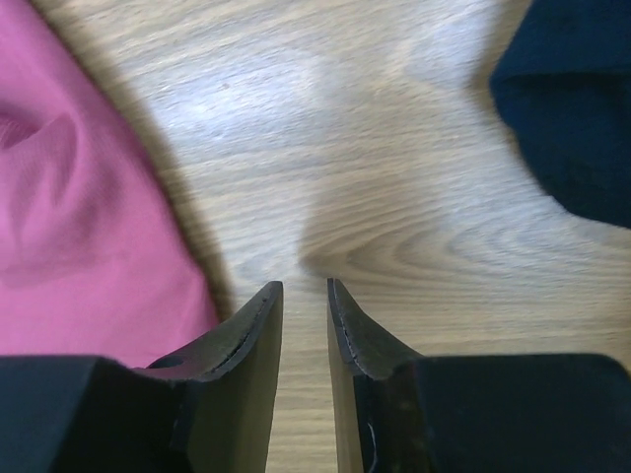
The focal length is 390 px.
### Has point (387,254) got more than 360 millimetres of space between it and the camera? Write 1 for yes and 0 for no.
0

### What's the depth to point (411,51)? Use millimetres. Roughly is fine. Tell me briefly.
It's 135 millimetres away.

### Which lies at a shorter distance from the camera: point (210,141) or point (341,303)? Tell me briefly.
Point (341,303) is closer.

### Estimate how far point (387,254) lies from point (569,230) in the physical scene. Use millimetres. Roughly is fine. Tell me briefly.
68 millimetres or so.

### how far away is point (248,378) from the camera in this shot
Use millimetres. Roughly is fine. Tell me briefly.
Approximately 86 millimetres.

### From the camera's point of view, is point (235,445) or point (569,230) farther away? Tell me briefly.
My answer is point (569,230).

